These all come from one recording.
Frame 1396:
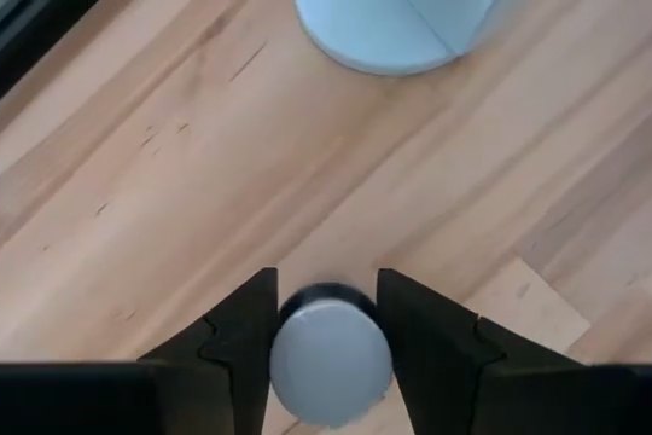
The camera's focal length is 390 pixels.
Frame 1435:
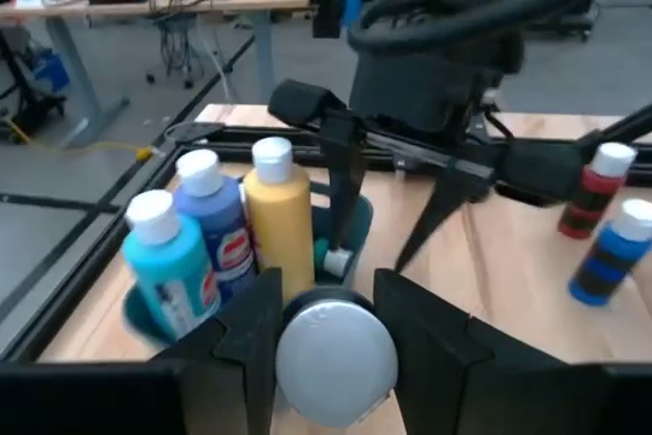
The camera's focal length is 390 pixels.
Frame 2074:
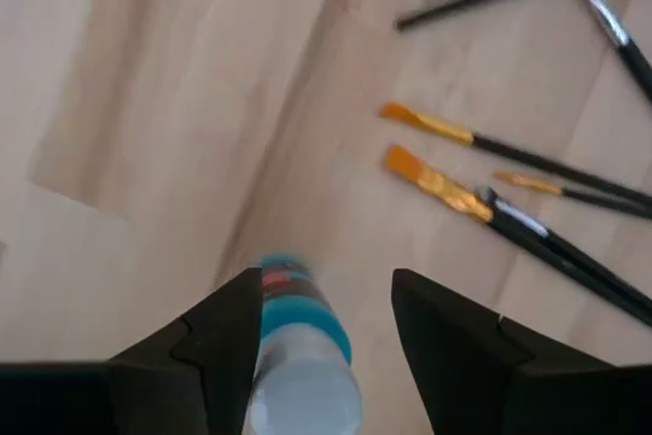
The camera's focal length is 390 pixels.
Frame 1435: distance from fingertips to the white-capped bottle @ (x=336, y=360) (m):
0.027
